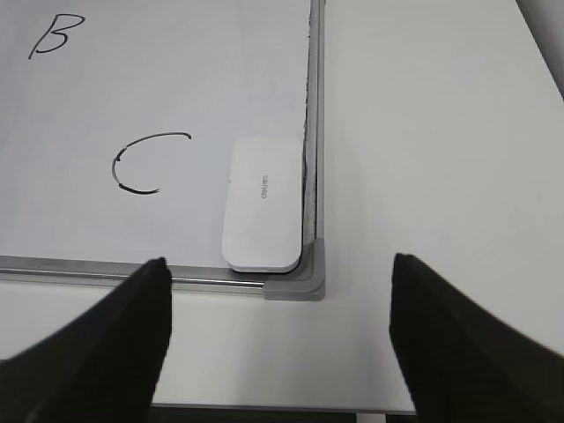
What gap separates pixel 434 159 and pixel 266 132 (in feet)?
0.539

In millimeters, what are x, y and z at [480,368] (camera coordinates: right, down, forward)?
(33, 29, 73)

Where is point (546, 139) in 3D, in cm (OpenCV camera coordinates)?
(25.7, -5.5, 42.7)

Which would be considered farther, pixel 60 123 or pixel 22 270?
pixel 60 123

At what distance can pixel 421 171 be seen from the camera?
1.334 ft

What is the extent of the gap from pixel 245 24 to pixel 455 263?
0.368m

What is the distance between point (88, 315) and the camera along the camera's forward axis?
0.287 ft

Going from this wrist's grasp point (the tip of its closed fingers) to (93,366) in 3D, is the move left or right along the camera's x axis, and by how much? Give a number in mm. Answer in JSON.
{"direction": "left", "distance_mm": 30}

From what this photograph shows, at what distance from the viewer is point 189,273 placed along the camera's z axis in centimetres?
34.1

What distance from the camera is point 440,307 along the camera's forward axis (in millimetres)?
91

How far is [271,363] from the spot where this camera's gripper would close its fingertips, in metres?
0.214

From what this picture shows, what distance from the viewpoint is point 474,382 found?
0.248ft

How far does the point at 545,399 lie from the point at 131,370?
0.246ft

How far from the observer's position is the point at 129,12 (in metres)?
0.544

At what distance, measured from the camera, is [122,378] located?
8.6 cm

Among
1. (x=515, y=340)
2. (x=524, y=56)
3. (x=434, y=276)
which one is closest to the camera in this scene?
(x=515, y=340)

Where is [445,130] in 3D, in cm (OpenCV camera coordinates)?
(16.2, -6.5, 43.5)

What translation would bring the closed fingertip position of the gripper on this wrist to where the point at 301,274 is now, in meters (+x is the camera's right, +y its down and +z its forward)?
(0.015, 0.036, 0.214)

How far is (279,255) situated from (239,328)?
63 millimetres

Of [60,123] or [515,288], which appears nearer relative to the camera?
[515,288]

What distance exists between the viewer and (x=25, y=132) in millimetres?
432

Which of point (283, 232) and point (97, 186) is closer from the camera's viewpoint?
point (283, 232)

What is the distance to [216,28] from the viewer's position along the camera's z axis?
0.525 metres

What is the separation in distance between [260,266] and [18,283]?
0.643 ft

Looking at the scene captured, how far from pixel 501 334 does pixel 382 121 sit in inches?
14.98

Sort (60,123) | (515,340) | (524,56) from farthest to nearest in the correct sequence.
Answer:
1. (524,56)
2. (60,123)
3. (515,340)

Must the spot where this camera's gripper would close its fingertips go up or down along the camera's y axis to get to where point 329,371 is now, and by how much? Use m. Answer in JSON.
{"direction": "down", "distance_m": 0.100}
